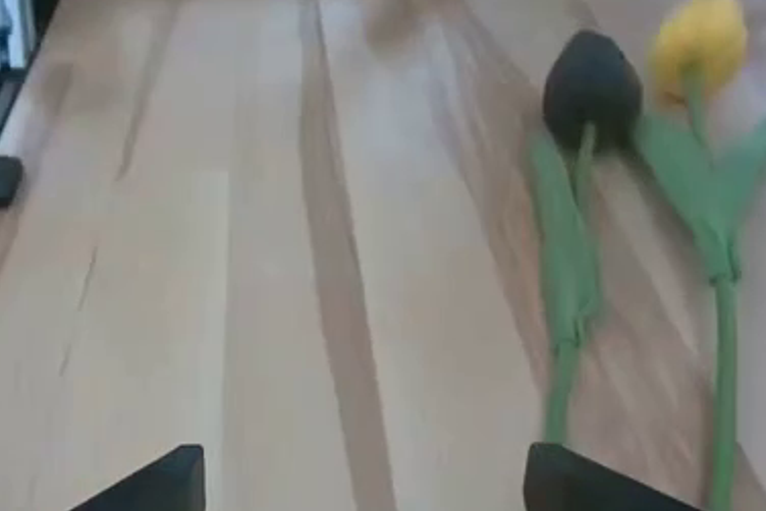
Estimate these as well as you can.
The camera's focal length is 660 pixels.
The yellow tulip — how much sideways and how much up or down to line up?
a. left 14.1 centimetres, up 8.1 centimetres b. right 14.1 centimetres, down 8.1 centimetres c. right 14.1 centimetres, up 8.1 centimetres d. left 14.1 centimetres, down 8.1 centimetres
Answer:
c
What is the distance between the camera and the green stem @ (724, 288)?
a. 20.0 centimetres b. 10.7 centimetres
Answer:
a
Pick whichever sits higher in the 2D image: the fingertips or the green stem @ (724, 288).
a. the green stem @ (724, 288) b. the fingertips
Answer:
a
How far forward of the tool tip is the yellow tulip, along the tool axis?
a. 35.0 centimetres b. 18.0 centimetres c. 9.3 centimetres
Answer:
b
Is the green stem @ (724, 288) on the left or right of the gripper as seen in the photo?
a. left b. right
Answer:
b
